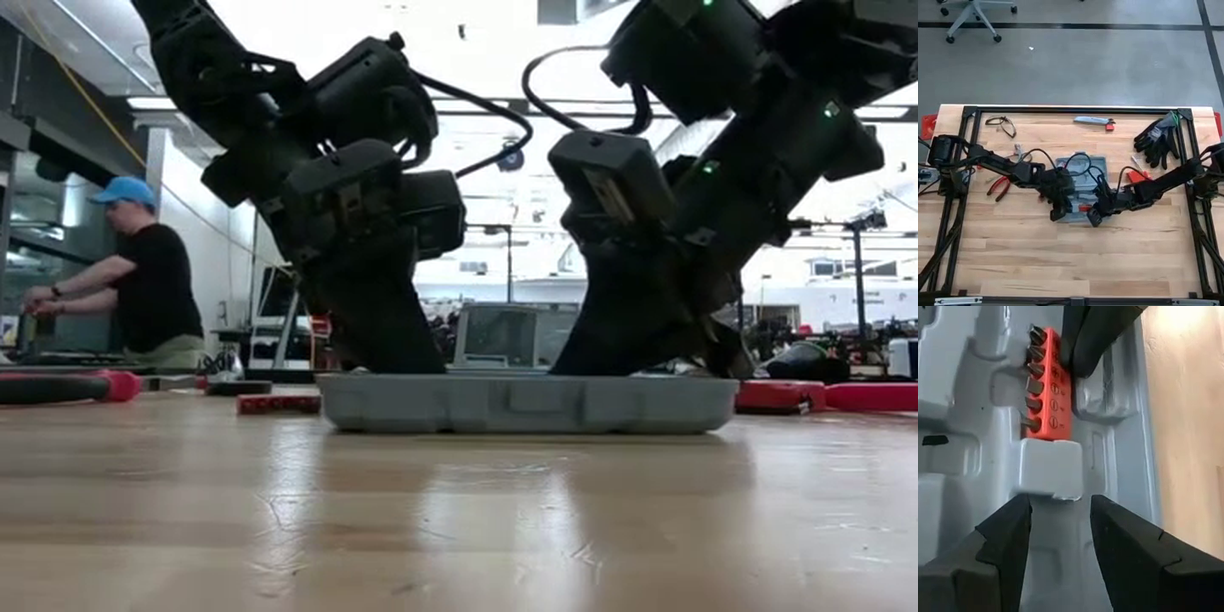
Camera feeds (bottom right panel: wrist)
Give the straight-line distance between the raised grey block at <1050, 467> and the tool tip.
1.5 cm from the fingertips.
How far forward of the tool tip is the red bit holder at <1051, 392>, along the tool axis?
Close to 2.9 cm.
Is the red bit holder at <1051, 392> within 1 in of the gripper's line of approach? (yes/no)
No.
